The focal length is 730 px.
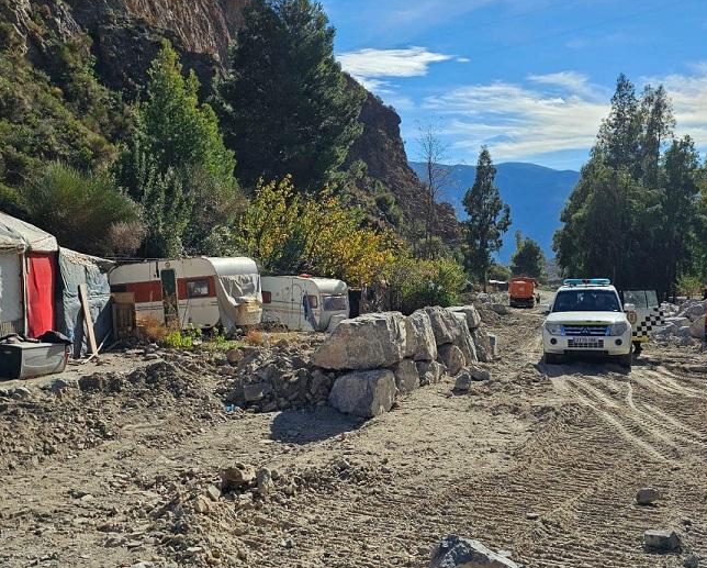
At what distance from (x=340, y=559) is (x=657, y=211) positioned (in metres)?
45.1

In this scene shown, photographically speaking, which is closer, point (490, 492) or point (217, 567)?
point (217, 567)

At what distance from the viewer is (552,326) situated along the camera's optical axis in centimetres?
1572

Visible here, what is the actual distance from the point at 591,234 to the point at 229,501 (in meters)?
43.5

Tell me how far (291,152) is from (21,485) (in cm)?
3065

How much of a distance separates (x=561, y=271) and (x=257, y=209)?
3534 cm

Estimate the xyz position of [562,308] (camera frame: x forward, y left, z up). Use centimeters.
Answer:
(1674, -477, -55)

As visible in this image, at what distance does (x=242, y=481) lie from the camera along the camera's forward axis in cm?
709

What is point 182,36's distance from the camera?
57795 millimetres

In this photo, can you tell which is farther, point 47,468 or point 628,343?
point 628,343

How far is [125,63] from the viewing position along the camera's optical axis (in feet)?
153

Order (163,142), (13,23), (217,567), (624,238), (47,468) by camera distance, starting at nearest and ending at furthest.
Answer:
1. (217,567)
2. (47,468)
3. (163,142)
4. (13,23)
5. (624,238)

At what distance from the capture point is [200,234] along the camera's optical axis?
2483 cm

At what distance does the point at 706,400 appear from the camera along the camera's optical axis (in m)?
12.1

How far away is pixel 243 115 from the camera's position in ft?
126

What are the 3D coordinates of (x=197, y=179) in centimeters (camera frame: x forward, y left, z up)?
(2570, 552, 368)

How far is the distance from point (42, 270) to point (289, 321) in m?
8.42

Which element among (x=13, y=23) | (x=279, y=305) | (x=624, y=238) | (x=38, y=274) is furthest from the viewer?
(x=624, y=238)

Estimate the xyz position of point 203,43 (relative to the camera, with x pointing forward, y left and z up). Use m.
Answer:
(66.60, 13.68, 21.93)

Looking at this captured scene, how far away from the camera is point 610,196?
4626 cm

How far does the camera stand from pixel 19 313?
1340 centimetres

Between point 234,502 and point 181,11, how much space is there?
65199mm

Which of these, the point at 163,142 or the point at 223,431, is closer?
the point at 223,431
